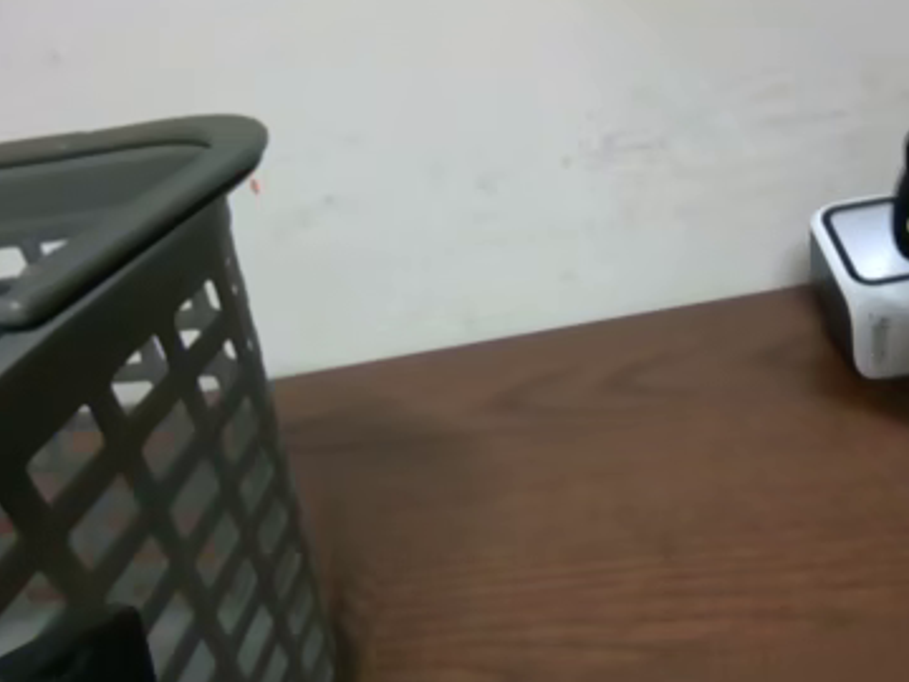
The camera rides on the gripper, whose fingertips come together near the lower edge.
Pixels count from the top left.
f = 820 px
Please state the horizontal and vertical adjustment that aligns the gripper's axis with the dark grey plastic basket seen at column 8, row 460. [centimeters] 11.8 left / 2.7 down
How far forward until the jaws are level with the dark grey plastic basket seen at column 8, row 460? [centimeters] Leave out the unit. 8.1
